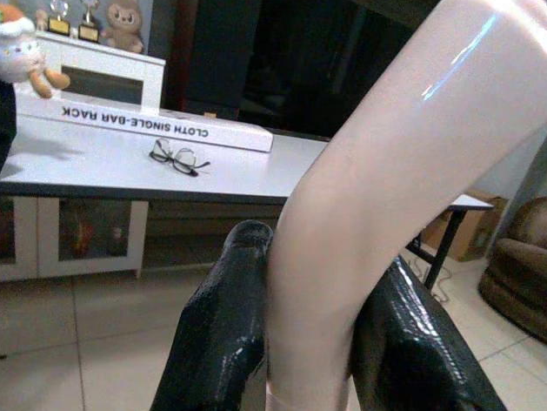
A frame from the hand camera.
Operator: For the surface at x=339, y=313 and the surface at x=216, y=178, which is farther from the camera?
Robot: The surface at x=216, y=178.
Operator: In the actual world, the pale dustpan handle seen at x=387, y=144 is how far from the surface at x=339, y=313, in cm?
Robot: 3.2 cm.
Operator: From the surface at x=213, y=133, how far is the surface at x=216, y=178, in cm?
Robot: 27.3 cm.
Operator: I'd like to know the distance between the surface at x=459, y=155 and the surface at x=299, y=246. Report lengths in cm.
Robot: 3.2 cm.
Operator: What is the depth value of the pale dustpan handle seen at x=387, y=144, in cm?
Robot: 5.8 cm.
